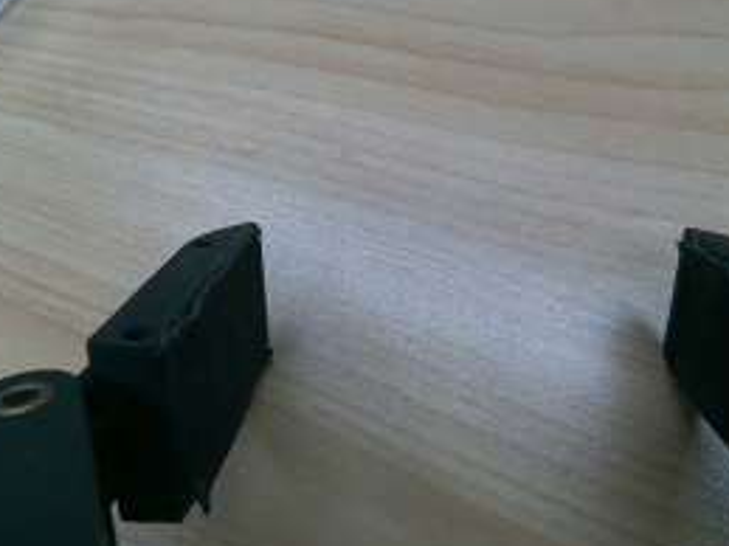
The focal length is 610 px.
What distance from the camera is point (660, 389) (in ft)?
0.325

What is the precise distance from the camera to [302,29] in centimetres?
14.0

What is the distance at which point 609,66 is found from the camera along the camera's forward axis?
0.130 metres

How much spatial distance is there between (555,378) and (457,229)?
0.033 m

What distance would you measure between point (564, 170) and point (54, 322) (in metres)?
0.099

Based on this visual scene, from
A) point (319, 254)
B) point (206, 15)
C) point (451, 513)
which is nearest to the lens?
point (451, 513)

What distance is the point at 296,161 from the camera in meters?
0.124

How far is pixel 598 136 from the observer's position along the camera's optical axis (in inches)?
4.81

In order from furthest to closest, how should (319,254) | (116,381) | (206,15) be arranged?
(206,15), (319,254), (116,381)

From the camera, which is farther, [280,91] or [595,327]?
[280,91]

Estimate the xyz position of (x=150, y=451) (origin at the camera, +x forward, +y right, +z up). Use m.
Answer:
(0.067, -0.022, -0.019)

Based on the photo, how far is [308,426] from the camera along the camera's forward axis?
0.101 meters

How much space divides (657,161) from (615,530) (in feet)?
0.233

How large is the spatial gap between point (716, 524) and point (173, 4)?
0.153 meters

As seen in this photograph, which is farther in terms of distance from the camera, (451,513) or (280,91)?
(280,91)

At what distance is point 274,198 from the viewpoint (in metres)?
0.121

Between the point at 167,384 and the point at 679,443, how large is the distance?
78mm

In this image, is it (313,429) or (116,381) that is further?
(313,429)

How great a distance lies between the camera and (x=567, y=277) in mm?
109

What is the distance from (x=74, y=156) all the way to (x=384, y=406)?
8.1 cm

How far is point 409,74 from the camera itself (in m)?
0.133

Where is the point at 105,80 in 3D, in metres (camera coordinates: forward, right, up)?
(0.137, -0.056, 0.042)

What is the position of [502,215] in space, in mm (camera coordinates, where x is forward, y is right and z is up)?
(116, 27, 11)
